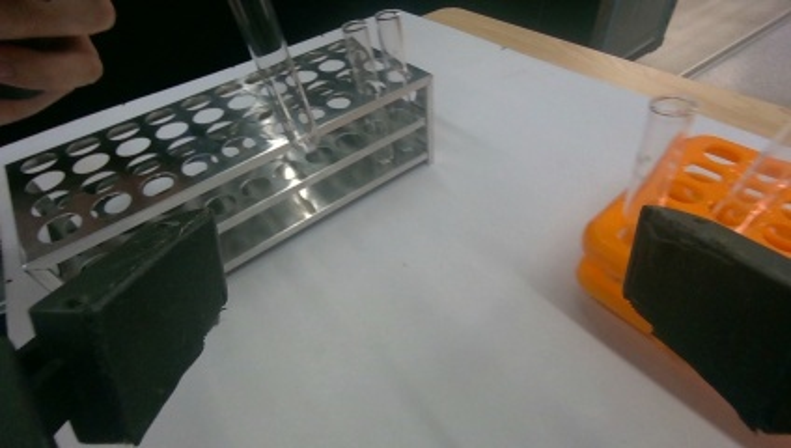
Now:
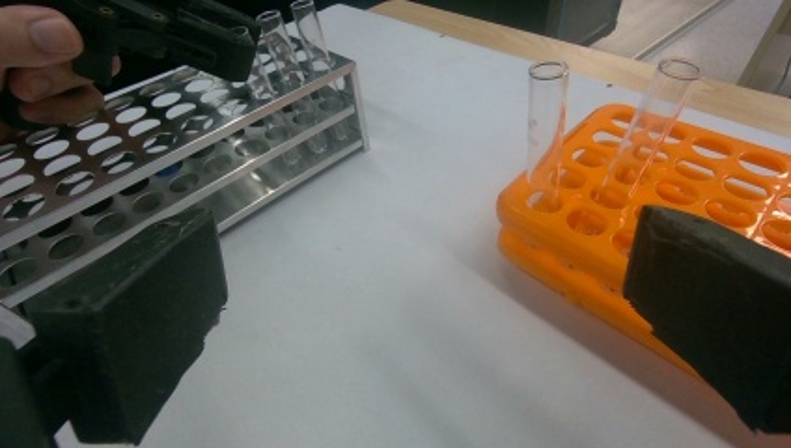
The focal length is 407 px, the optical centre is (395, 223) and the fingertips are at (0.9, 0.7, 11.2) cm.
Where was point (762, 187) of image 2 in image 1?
out of view
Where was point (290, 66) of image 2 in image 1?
[366, 75]
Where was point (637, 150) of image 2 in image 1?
[741, 191]
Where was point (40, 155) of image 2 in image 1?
[79, 169]
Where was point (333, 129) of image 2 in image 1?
[400, 141]
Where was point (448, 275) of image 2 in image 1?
[516, 301]
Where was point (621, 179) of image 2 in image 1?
[720, 219]
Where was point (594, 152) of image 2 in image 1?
[685, 186]
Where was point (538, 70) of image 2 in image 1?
[659, 104]
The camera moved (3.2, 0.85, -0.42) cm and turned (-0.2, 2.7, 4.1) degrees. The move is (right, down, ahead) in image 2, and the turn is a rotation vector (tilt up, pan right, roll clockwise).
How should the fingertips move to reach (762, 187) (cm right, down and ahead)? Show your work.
Match in image 1: out of view, so can't triangulate
Depth ≈ 19.4 cm
Right of the camera ≈ 17.7 cm
Down from the camera ≈ -1.7 cm
From the fingertips = (right, down, depth) - fingertips = (17.7, -1.7, 19.4) - (0.9, 0.7, 11.2) = (16.8, -2.4, 8.2) cm
Between the fingers? no
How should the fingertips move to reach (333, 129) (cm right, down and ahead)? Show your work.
Match in image 1: (400, 141)
Lens distortion: small
Without the rotation = (400, 141) rotated by (0.2, -2.7, -4.1) degrees = (375, 140)
Shift in x = 375 - 333 = 42 px
Pixels from centre = 375 - 395 = -20 px
Depth = (focal length * move right - pixels from centre * move ahead) / shift = (407 * 3.2 - (-20) * (-0.42)) / 42 = (1302.4 - 8.4) / 42 = 1294 / 42 = 30.8 cm
Right of the camera = (x - centre x) * depth / focal length = (333 - 395) * 30.8 / 407 = -4.7 cm
Down from the camera = (y - centre y) * depth / focal length = (129 - 223) * 30.8 / 407 = -7.1 cm
From the fingertips = (right, down, depth) - fingertips = (-4.7, -7.1, 30.8) - (0.9, 0.7, 11.2) = (-5.6, -7.8, 19.6) cm
Between the fingers? no
